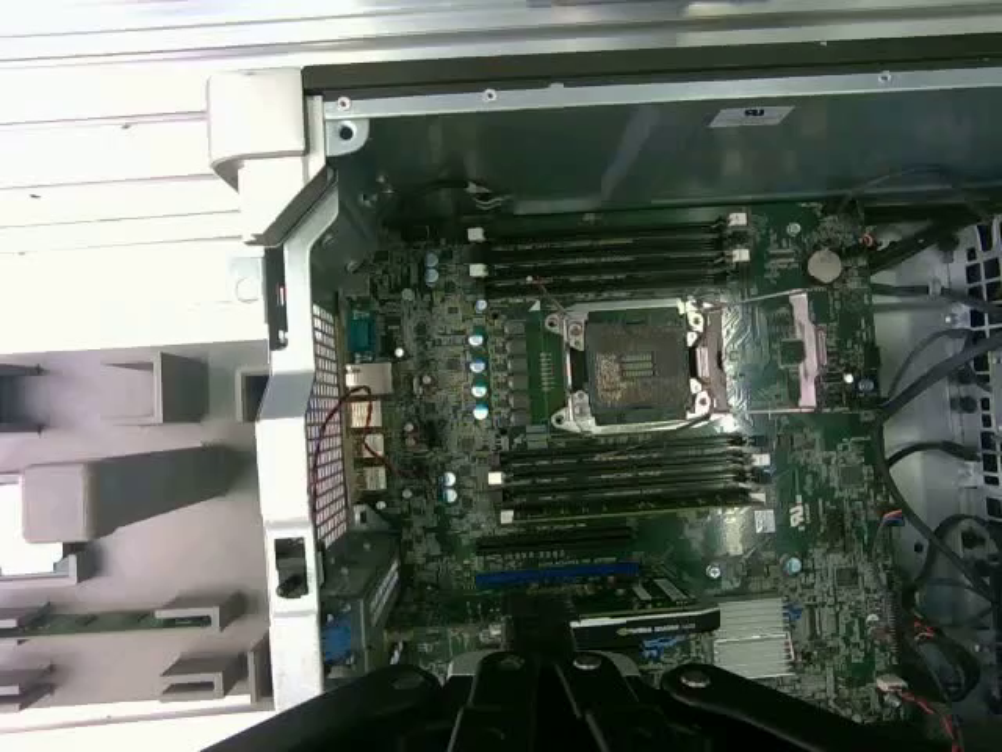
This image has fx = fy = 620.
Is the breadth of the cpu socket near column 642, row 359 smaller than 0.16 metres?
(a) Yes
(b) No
a
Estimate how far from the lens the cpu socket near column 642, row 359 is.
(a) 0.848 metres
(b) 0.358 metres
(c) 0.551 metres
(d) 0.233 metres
b
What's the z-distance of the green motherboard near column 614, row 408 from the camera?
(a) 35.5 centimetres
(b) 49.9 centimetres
a
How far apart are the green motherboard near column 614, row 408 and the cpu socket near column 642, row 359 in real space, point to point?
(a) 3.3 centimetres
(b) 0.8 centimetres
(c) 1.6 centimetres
a
